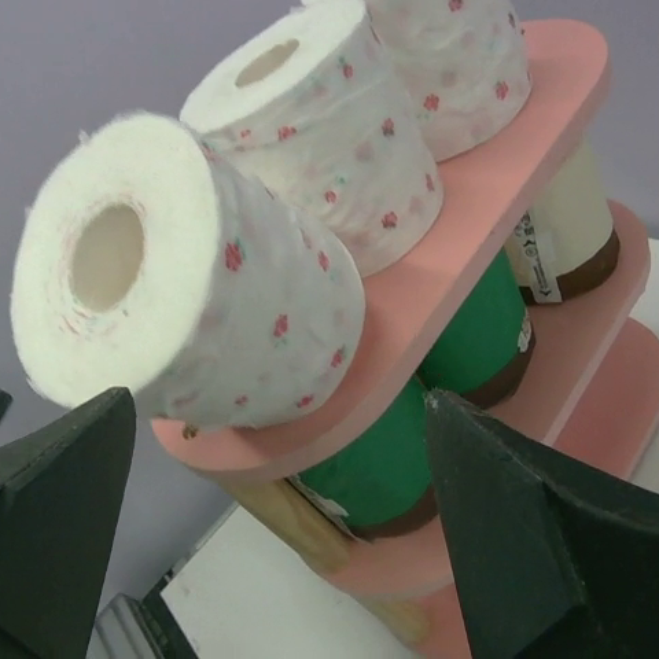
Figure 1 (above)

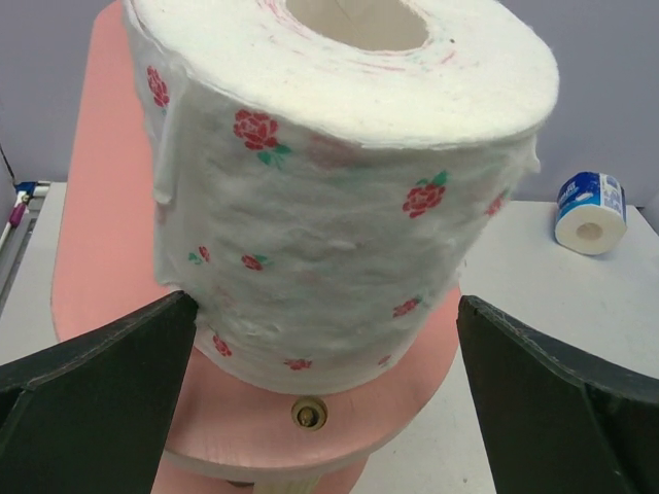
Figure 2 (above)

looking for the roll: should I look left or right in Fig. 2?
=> right
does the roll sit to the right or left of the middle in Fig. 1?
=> left
